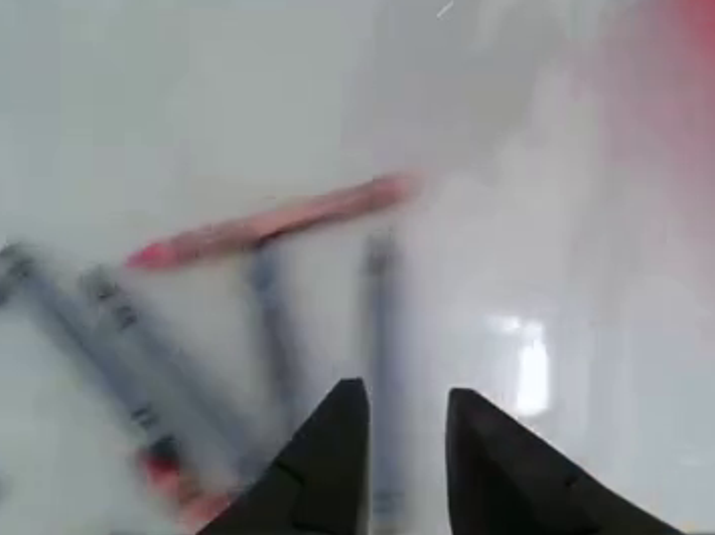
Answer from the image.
Input: After releasing the red crayon at (226,236), which way in the camera image should the wrist move to get to the blue crayon at (383,252), right or left? Format: JSON
Output: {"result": "right"}
Input: From the camera's perspective, if the gripper moves sideways to knock the red crayon at (226,236) aside, is the gripper side farthest from the red crayon at (226,236) its right or left? Format: JSON
Output: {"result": "right"}
